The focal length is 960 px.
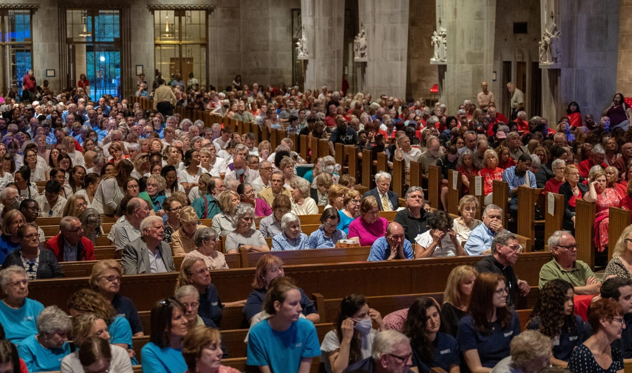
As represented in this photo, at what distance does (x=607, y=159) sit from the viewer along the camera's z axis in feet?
43.0

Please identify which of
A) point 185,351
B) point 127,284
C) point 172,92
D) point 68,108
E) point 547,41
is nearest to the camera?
point 185,351

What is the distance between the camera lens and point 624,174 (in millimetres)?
12355

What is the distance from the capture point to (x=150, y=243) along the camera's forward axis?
7.93m

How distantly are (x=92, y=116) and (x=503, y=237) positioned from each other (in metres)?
14.6

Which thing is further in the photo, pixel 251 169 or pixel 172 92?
pixel 172 92

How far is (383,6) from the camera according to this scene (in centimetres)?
2568

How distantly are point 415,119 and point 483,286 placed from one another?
14.3 metres

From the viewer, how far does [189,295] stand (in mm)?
6053

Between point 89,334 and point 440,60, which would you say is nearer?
point 89,334

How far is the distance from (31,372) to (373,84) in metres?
21.2

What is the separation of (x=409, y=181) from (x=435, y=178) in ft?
2.95

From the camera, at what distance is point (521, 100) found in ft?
69.6

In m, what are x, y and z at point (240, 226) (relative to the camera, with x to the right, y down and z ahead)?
(-0.70, 0.37, 8.84)

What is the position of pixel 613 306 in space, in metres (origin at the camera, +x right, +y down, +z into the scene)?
(1.84, 0.74, 5.94)

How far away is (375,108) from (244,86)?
1111 cm

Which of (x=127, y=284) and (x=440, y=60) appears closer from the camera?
(x=127, y=284)

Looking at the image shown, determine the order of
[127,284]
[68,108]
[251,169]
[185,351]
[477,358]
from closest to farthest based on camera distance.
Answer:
1. [185,351]
2. [477,358]
3. [127,284]
4. [251,169]
5. [68,108]

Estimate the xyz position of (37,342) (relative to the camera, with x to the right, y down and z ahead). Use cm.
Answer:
(-172, 96, 587)

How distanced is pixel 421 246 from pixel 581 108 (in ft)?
36.3

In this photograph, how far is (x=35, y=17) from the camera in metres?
36.6

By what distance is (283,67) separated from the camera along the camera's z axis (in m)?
39.3

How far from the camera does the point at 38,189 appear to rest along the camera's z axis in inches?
479
